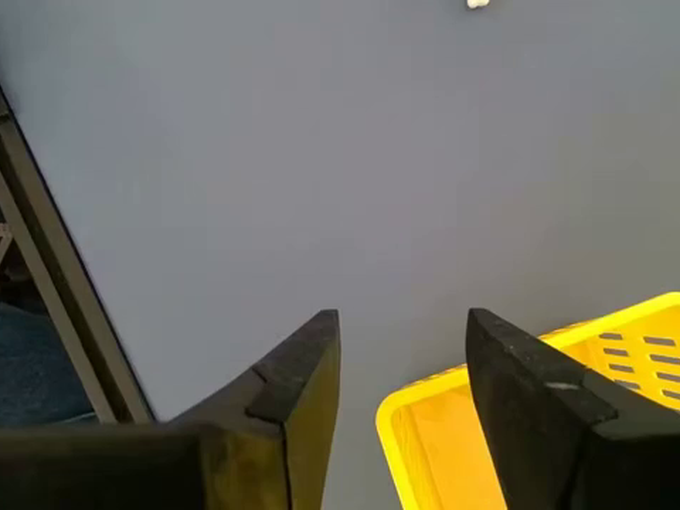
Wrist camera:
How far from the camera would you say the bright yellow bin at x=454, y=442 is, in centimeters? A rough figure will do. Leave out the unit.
20
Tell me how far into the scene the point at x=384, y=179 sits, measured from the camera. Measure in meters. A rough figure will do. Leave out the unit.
0.20
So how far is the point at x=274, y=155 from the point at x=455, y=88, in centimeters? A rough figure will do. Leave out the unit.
8
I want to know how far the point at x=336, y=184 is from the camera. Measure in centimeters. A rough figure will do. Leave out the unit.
20
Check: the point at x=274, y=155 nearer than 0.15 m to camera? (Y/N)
N.
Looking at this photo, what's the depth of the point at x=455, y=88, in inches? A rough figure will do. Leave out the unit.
8
